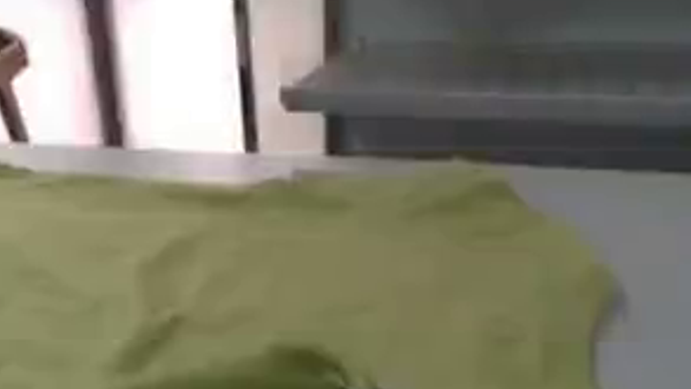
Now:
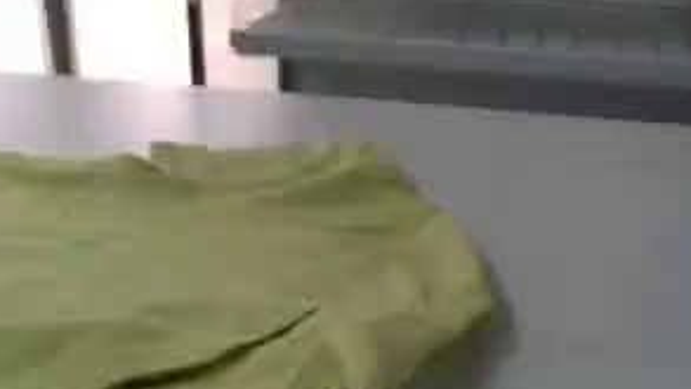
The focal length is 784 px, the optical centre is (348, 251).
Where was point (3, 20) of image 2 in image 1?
[56, 86]
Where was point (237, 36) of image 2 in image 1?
[287, 94]
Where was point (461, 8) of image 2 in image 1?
[507, 56]
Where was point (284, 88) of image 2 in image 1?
[331, 146]
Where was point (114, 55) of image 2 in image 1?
[164, 119]
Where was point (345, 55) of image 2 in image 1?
[395, 109]
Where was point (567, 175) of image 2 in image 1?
[647, 237]
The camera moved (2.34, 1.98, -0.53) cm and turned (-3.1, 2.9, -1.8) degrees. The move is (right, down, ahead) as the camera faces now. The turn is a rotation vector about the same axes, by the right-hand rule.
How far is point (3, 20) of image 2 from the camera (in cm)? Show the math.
In image 1: (56, 86)
Lens distortion: small
With the camera's turn undone = (56, 86) rotated by (3.1, -2.9, 1.8) degrees = (12, 27)
Disparity in x = 12 − 3 = 9 px, too small to triangulate
Estimated depth ≈ 203.7 cm
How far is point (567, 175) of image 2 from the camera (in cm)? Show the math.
In image 1: (647, 237)
Lens distortion: small
With the camera's turn undone = (647, 237) rotated by (3.1, -2.9, 1.8) degrees = (604, 204)
Disparity in x = 604 − 567 = 37 px
Pixels from centre = 604 − 348 = 256 px
Depth = (focal length × move right − pixels from centre × move ahead) / disparity = (784 × 2.34 − 256 × (-0.53)) / 37 = (1834.56 − (-135.68)) / 37 = 1970.24 / 37 = 53.2 cm
